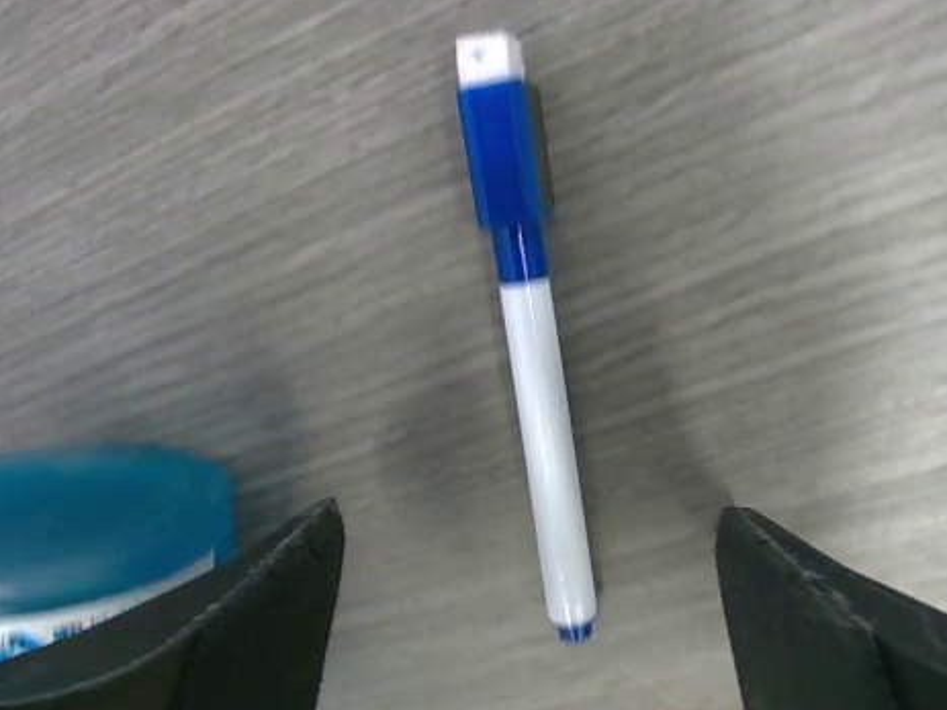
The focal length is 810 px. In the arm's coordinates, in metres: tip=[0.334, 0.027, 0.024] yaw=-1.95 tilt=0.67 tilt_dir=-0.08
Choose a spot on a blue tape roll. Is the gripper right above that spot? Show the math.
Blue tape roll: at (64, 528)
Where the gripper would land: (540, 517)
Error right in the image ~ -0.076 m
Error up in the image ~ 0.003 m
Image right, in the arm's axes = (cos(yaw), sin(yaw)) = (cos(-1.95), sin(-1.95)) = (-0.370, -0.929)
Image up, in the arm's axes = (-sin(yaw), cos(yaw)) = (0.929, -0.370)
Move = error right * image right + error up * image up = -0.076 * (-0.370, -0.929) + 0.003 * (0.929, -0.370) = (0.031, 0.069) m
Goal = tip + move = (0.334, 0.027) + (0.031, 0.069) = (0.365, 0.096) m
Distance to move = sqrt(0.031**2 + 0.069**2) = 0.076 m
Lined up (within 0.02 m)? 0.076 >= 0.02, so no
